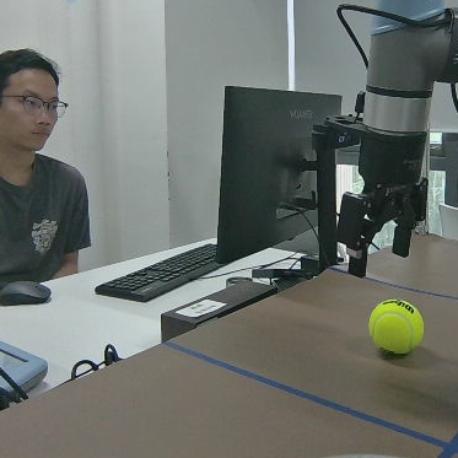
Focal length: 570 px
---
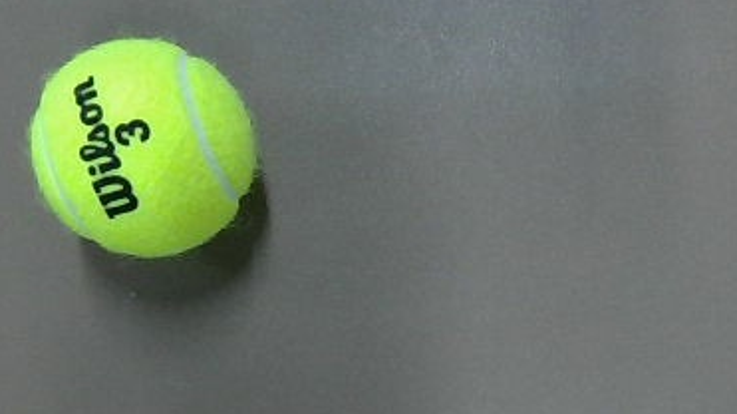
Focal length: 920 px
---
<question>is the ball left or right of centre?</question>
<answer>left</answer>
